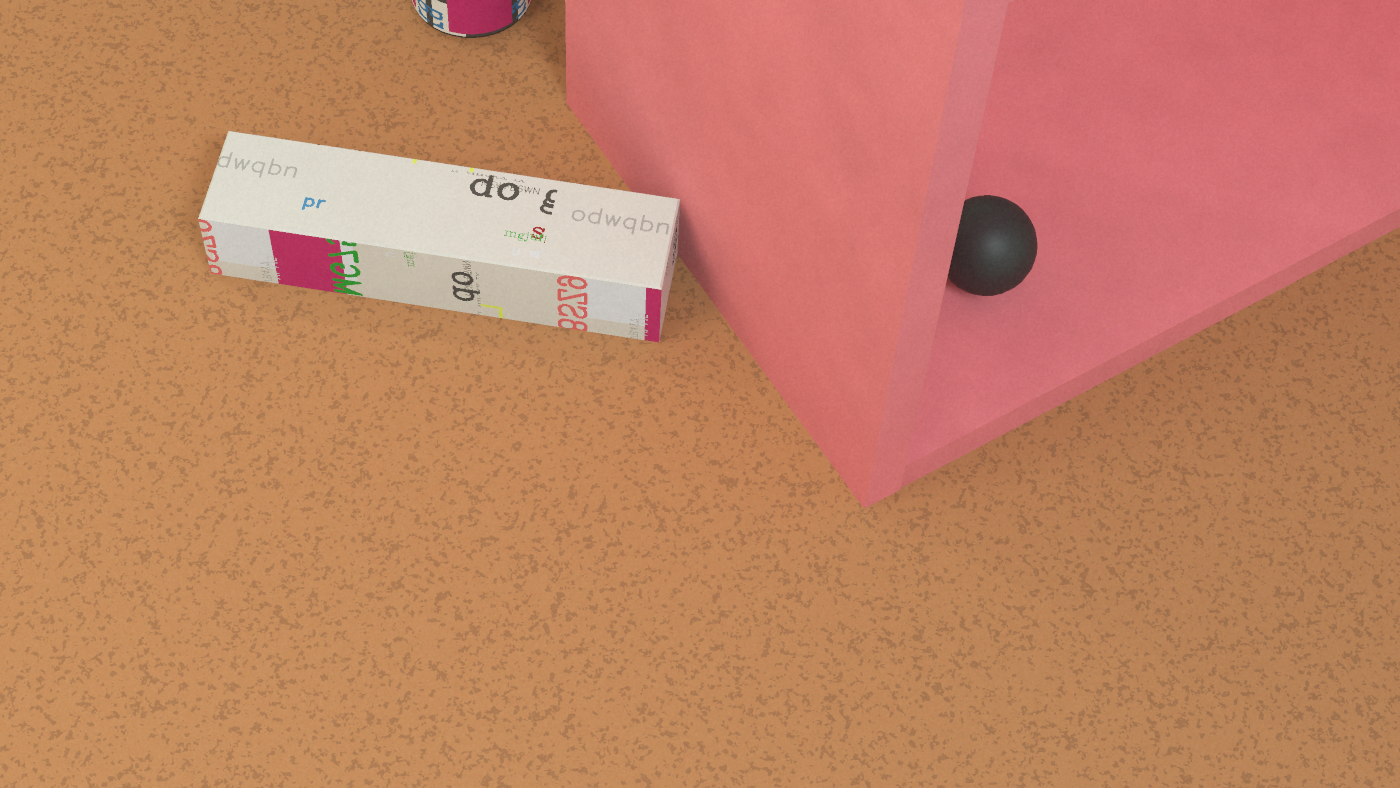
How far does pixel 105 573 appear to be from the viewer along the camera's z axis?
2.867ft

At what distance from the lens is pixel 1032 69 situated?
1003 millimetres

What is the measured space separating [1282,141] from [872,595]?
277 millimetres

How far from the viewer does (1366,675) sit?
2.861 ft

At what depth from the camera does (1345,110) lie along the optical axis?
0.998 m

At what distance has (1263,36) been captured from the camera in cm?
101.9

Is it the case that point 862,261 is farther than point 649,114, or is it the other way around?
point 649,114

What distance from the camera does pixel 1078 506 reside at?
906 mm

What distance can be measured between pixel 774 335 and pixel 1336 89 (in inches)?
11.18

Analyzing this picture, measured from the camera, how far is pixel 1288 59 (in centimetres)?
101.2

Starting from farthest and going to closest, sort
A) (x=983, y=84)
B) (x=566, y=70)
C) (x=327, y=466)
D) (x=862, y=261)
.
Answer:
(x=566, y=70) → (x=327, y=466) → (x=862, y=261) → (x=983, y=84)

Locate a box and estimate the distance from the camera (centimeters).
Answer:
(441, 235), 91.7 centimeters

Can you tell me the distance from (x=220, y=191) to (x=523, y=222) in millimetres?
120

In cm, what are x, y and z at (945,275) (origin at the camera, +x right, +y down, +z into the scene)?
(8.2, -4.0, 78.6)

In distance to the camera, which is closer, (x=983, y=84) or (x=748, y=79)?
(x=983, y=84)

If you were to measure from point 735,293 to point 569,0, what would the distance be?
0.138 metres

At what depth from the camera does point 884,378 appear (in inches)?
32.64

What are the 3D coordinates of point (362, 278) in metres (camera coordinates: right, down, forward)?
(-0.135, -0.046, 0.934)
